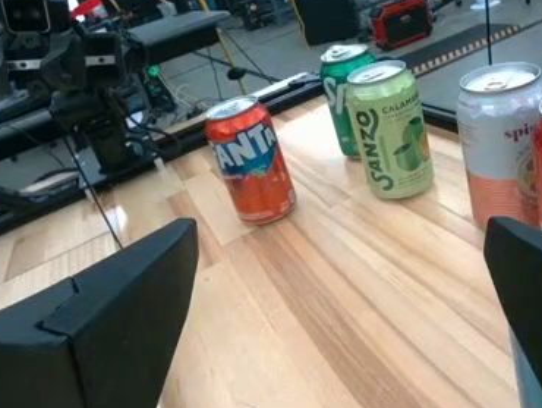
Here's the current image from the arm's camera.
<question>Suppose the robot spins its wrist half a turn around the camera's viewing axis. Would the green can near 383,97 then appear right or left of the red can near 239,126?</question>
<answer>left</answer>
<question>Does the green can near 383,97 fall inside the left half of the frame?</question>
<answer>no</answer>
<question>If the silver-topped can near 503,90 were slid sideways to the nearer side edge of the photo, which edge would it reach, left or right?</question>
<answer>right</answer>
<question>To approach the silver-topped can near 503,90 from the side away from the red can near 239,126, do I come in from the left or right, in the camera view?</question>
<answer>right</answer>
